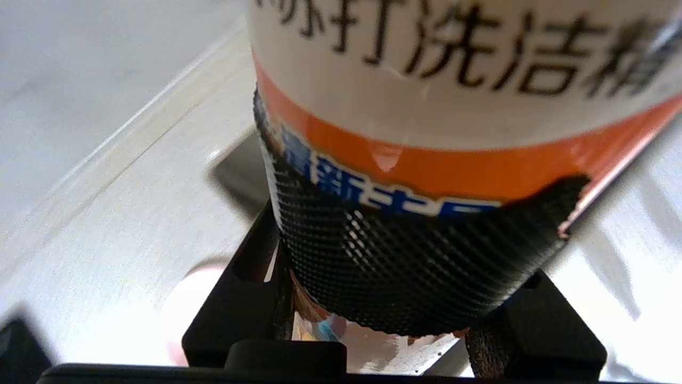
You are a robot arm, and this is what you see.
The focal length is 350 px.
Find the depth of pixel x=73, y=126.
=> 0.415 m
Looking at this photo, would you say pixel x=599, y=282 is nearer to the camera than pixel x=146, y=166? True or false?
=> true
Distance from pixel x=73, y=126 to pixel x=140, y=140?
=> 0.083 m
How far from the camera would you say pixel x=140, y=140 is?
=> 0.489 m
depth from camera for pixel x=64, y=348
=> 0.431 m
